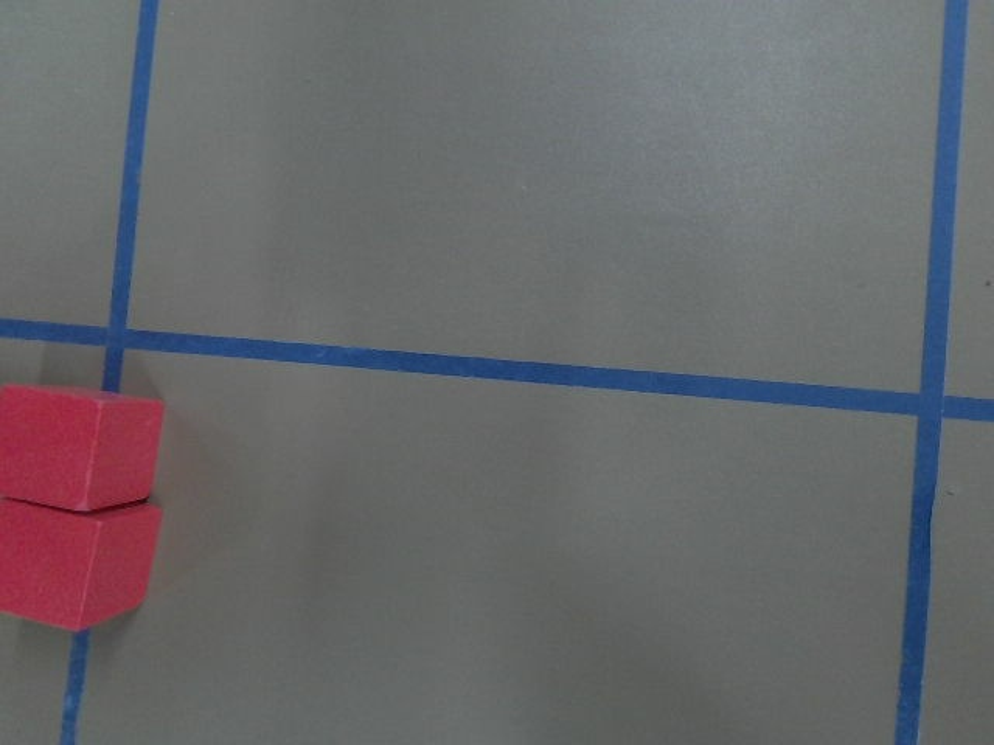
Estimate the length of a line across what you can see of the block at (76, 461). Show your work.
Physical size ≈ 5.2 cm
Endpoints: (73, 510), (82, 390)
Size in the image = √((82 − 73)² + (510 − 390)²) = 120 px
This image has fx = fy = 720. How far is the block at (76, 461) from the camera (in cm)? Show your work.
Depth = focal length × physical size / size in the image = 720 × 5.2 / 120 = 31.2 cm
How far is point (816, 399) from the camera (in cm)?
32.9
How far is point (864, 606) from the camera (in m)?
0.323
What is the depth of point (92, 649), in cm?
36.3
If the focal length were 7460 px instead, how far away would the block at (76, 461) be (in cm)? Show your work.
Depth = focal length × physical size / size in the image = 7460 × 5.2 / 120 = 323.3 cm
